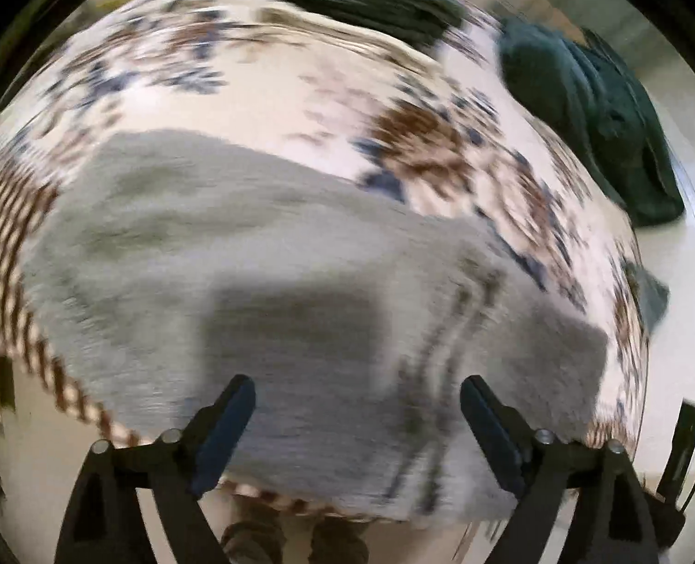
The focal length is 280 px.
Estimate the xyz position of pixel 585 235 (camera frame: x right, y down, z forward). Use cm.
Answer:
(48.5, -10.3, 41.6)

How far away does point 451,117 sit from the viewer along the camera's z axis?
354 millimetres

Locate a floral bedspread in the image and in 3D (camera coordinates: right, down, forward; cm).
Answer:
(271, 87), at (-9.1, -23.2, 26.6)

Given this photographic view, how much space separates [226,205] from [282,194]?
0.047 metres

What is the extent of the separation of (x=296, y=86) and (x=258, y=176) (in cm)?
16.4

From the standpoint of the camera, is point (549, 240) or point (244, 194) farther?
point (549, 240)

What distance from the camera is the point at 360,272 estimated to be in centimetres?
20.7

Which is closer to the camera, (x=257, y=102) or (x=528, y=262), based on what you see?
(x=257, y=102)

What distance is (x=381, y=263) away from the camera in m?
0.216

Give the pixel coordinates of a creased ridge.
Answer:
(441, 354)

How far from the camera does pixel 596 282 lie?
1.292ft

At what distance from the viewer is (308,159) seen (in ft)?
0.833

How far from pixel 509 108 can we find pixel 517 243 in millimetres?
364

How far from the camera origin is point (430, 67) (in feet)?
1.208

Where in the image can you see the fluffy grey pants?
[280, 280]

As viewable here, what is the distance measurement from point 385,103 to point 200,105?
229 mm

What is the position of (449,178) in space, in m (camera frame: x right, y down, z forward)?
(0.123, -0.129, 0.311)

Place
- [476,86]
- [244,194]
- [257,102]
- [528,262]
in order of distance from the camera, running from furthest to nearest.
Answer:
[476,86] > [528,262] > [257,102] > [244,194]

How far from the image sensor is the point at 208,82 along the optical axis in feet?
0.801

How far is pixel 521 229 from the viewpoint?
0.337m
